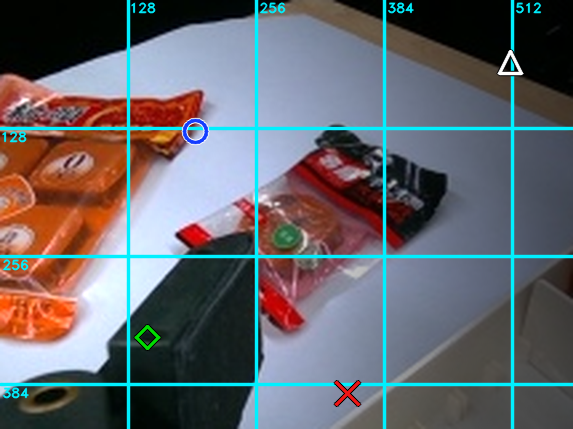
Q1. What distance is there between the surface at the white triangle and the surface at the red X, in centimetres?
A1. Approximately 160.8 cm.

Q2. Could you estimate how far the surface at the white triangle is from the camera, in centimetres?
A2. Approximately 166.0 cm.

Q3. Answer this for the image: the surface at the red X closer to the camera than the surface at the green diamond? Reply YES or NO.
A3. NO.

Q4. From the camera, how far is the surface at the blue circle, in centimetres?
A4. Approximately 49.5 cm.

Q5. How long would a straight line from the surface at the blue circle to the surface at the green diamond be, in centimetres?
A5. Approximately 43.5 cm.

